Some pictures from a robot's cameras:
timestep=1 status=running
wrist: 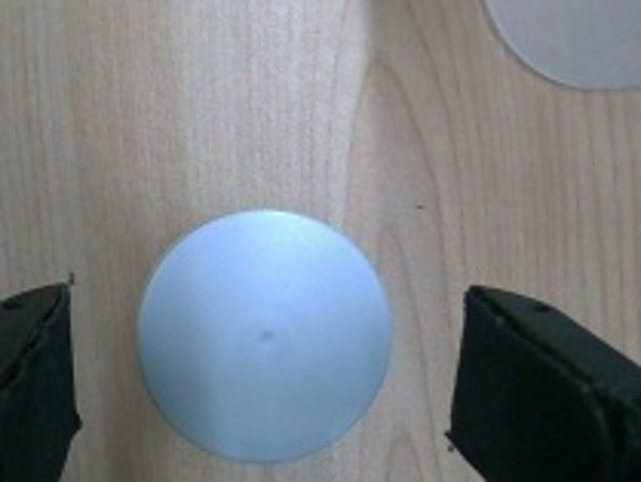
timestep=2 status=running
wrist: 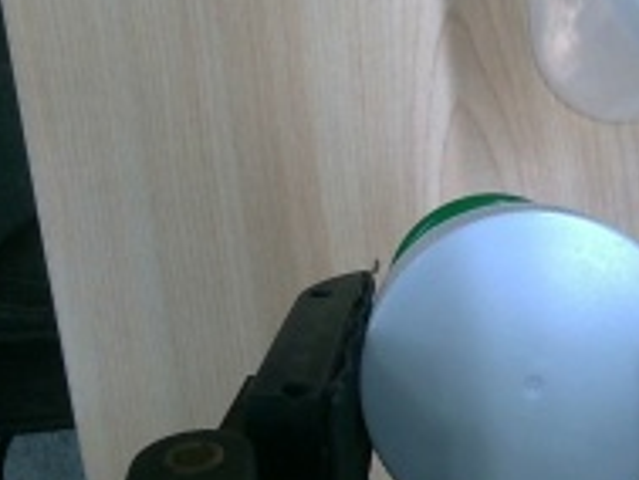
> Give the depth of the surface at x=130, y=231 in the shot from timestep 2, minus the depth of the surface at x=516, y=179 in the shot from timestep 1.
7.2 centimeters
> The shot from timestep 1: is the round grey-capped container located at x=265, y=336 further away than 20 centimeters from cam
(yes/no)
No
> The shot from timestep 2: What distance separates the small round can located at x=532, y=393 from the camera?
8.2 centimeters
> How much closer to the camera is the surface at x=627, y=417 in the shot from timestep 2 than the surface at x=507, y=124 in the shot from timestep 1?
8.8 centimeters
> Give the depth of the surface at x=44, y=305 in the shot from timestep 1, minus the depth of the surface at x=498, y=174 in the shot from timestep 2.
-14.2 centimeters
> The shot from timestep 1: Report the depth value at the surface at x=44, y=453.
8.0 centimeters
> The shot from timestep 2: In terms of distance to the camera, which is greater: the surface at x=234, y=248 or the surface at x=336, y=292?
The surface at x=234, y=248
